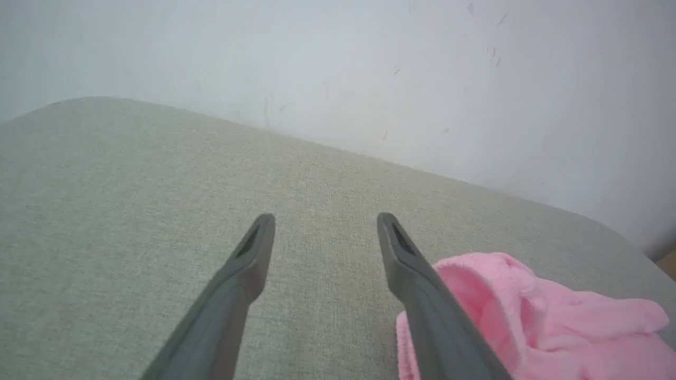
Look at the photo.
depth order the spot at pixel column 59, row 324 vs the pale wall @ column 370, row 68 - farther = the pale wall @ column 370, row 68
